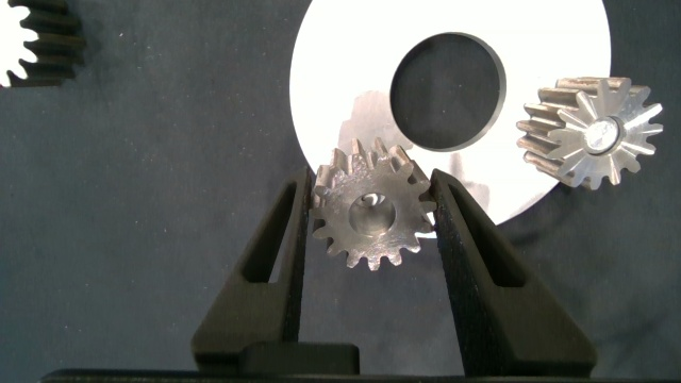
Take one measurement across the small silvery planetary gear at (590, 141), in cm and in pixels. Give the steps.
True size ≈ 4.2 cm
Edge pixels: (590, 78), (590, 187)
Size in the image = 187 − 78 = 109 px
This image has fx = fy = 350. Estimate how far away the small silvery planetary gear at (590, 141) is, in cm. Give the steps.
Distance = focal length × true size / size in the image = 350 × 4.2 / 109 = 13.5 cm
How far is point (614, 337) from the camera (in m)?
0.202
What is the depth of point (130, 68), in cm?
15.5
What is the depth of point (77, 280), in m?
0.190
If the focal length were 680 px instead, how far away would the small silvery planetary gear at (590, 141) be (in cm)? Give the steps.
Distance = focal length × true size / size in the image = 680 × 4.2 / 109 = 26.2 cm
